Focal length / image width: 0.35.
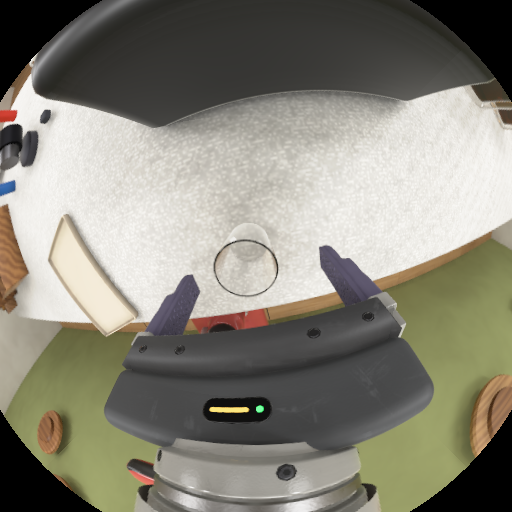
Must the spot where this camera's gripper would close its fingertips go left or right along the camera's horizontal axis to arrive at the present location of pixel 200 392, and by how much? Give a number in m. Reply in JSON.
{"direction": "left", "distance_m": 0.016}

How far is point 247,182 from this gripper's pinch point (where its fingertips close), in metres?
0.143

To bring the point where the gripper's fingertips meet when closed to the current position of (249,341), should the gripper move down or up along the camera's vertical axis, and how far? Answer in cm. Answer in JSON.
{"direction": "down", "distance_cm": 1.7}

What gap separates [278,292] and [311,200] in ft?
0.541

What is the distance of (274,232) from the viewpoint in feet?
0.875

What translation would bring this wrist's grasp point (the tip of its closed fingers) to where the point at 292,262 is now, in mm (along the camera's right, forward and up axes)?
(59, 135, 2)

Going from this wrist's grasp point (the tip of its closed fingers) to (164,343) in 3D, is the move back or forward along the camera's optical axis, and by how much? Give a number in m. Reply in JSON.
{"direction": "back", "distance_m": 0.089}

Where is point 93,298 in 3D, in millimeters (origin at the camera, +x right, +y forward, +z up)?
(-427, 327, -112)

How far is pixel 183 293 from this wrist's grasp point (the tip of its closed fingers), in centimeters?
6.3

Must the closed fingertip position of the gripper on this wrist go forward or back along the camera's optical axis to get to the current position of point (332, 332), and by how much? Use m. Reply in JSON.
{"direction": "back", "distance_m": 0.100}

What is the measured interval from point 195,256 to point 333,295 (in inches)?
49.27

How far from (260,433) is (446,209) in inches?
19.90

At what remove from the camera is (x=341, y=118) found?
0.626ft

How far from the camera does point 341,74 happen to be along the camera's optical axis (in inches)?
4.29

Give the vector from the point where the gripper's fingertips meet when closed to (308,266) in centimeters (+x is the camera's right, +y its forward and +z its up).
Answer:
(8.7, 13.9, -0.5)

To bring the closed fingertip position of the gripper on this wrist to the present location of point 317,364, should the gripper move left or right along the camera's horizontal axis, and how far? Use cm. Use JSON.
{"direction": "right", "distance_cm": 1.8}

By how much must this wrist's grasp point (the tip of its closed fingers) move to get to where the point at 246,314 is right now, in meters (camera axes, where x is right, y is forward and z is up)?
(-0.041, 0.597, -0.240)

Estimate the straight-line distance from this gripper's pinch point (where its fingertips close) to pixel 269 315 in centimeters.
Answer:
128.3

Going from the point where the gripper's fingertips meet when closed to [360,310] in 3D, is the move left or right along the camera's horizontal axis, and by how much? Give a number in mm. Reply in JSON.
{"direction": "right", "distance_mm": 38}

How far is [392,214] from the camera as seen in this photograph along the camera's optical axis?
25.0 centimetres
